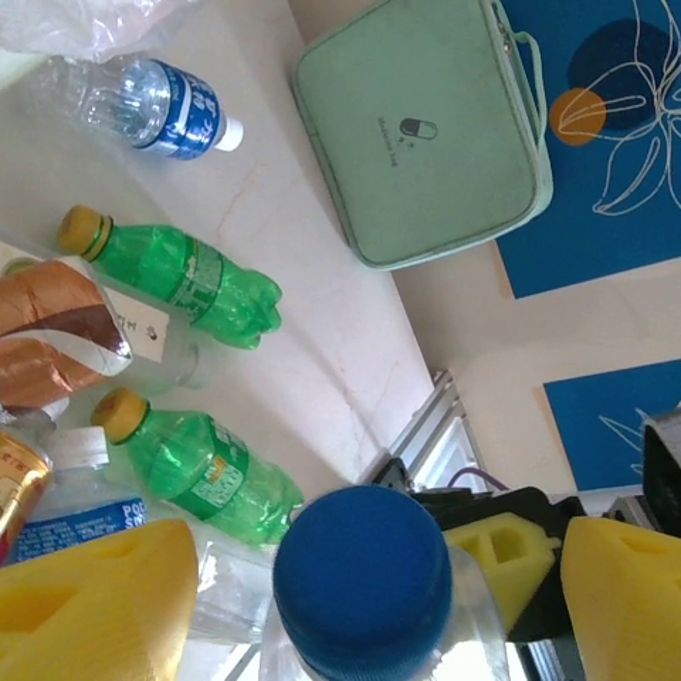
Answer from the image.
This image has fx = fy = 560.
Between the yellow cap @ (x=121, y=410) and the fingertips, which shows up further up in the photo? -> The yellow cap @ (x=121, y=410).
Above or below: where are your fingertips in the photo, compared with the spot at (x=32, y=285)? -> Below.
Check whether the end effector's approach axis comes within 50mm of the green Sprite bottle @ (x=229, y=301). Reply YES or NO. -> NO.
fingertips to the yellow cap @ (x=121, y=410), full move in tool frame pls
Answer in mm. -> Left 147mm, then down 105mm, then forward 203mm.
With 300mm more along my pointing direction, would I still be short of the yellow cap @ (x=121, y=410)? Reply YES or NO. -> NO.
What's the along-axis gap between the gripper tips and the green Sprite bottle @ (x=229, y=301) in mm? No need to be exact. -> 298mm.
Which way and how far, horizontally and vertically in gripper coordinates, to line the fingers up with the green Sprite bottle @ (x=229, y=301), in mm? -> Left 103mm, then down 75mm.
